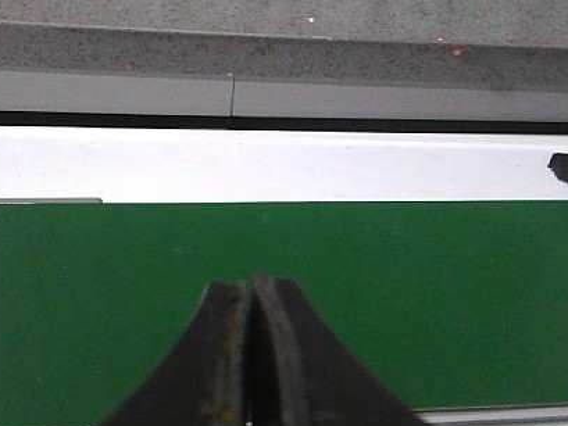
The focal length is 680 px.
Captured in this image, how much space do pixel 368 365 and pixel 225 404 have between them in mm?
277

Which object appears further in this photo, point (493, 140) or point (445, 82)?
point (493, 140)

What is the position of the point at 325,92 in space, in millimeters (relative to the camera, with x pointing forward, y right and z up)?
(604, 37, 108)

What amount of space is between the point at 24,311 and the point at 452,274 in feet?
0.775

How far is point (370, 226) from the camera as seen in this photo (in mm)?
426

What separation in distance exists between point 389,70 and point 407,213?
0.633 ft

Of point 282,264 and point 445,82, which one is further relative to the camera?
point 445,82

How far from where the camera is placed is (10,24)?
0.513 meters

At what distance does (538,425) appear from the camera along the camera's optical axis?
0.349 m

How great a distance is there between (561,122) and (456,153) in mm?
123

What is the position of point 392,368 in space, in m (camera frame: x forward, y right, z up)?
(0.347, 0.053, -0.076)

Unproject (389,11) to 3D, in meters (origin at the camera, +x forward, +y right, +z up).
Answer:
(0.610, 0.095, 0.181)

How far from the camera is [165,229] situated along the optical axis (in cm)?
40.2

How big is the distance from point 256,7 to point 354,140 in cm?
14.8

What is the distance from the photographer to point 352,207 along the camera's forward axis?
1.434ft

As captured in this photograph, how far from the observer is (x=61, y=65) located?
0.544 metres

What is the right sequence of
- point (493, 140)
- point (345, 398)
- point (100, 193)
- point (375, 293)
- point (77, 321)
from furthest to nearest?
point (493, 140) > point (100, 193) > point (375, 293) > point (77, 321) > point (345, 398)

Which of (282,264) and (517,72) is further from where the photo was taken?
(517,72)

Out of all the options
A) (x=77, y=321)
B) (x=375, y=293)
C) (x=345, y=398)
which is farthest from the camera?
(x=375, y=293)

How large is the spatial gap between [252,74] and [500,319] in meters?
0.297

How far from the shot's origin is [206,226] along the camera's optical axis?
40.8 centimetres

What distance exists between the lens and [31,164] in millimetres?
537

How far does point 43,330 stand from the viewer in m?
0.338
